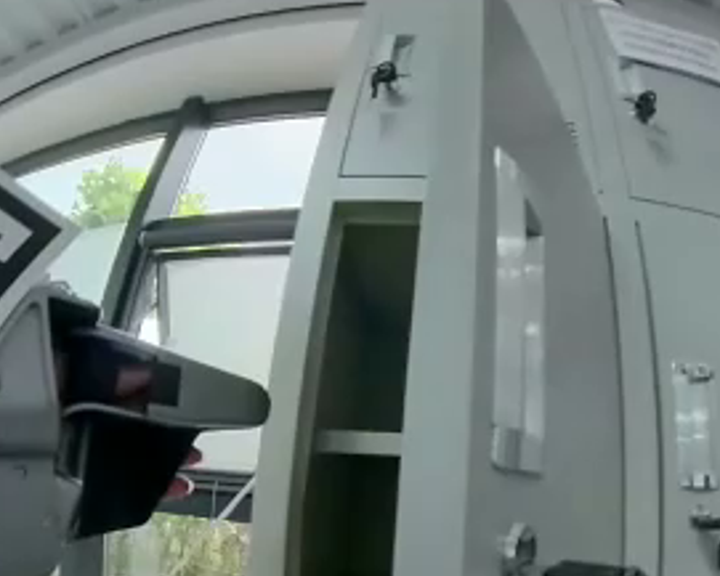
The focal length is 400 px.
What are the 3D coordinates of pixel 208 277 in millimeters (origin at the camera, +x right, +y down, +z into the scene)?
(-532, -51, 1455)

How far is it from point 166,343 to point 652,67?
59.93 inches

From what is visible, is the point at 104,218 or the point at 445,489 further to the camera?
the point at 104,218

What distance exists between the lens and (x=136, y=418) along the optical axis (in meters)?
0.167

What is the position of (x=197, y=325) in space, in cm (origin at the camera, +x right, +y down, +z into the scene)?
(-56.8, 11.0, 141.5)

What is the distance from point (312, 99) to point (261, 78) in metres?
0.219

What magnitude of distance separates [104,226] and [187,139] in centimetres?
47.8

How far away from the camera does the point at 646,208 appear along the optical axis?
348 mm

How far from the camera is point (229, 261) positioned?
1.456 metres

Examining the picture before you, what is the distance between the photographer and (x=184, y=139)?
1676 millimetres

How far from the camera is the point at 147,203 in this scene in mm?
1478

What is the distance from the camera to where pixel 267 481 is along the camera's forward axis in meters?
0.284

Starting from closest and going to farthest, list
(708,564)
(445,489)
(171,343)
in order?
(445,489) → (708,564) → (171,343)

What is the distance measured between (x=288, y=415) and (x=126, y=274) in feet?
4.197

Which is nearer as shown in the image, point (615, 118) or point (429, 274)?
point (429, 274)

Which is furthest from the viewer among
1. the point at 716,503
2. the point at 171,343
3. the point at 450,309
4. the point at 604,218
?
the point at 171,343

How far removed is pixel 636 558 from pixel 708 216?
1.159 feet

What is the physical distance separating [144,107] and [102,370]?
203.9 cm

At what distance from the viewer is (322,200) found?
0.407 m

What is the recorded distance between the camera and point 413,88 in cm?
47.1

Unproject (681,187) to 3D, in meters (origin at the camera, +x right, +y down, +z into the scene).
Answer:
(0.329, -0.131, 0.357)

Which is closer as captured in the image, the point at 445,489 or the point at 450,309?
the point at 445,489

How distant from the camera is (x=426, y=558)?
81 mm
